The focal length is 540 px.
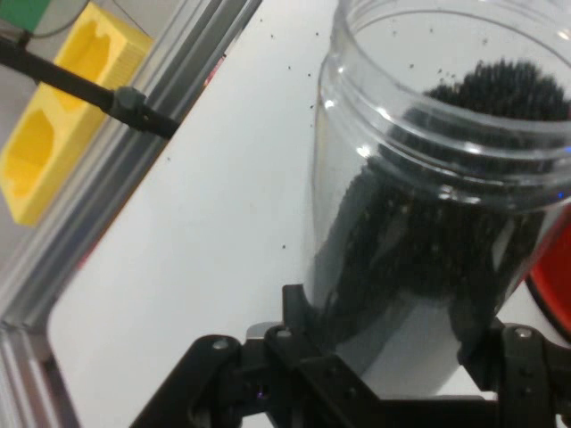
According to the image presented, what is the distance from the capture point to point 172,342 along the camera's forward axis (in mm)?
492

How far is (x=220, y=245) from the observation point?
485 millimetres

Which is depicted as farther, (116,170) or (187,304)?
(116,170)

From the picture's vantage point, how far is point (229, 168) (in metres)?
0.498

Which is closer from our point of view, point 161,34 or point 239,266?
point 239,266

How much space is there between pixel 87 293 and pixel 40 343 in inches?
9.81

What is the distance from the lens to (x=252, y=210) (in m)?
0.470

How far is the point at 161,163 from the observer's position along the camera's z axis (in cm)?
55.6

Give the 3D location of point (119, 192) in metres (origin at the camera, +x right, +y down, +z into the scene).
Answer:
(-0.219, -0.029, 0.716)

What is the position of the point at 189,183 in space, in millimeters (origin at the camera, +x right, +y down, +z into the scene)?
(-94, -30, 527)

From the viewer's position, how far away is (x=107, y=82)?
68.0 centimetres

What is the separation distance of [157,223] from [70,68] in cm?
34.5

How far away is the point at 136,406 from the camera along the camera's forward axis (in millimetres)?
502

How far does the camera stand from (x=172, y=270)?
1.687ft

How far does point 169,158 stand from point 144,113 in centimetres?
6.1

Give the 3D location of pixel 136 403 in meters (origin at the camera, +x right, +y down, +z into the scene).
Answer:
(-0.138, 0.176, 0.502)

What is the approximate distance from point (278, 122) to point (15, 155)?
49.1cm

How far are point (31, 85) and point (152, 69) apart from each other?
1.196 metres

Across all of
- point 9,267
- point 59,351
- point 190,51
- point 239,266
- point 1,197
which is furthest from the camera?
point 1,197

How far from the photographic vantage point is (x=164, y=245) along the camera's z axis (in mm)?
528

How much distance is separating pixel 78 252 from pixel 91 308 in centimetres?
19.1

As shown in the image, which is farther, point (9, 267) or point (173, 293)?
point (9, 267)

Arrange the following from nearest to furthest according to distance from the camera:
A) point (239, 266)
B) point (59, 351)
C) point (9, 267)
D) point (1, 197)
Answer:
point (239, 266)
point (59, 351)
point (9, 267)
point (1, 197)
